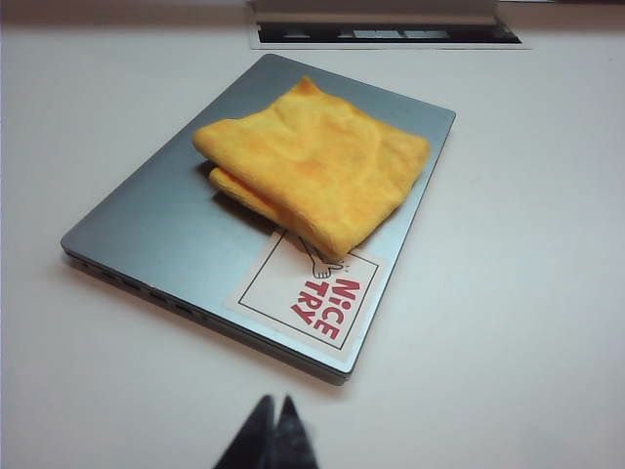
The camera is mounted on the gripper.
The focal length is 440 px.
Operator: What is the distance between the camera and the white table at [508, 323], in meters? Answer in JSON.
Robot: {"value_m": 0.334}
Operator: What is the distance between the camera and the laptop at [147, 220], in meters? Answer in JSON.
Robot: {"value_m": 0.342}
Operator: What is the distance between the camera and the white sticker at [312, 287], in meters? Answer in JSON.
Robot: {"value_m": 0.316}
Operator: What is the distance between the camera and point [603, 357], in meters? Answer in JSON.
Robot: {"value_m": 0.323}
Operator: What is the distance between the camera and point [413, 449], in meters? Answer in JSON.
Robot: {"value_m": 0.270}
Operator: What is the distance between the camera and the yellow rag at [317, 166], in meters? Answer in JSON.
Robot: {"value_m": 0.365}
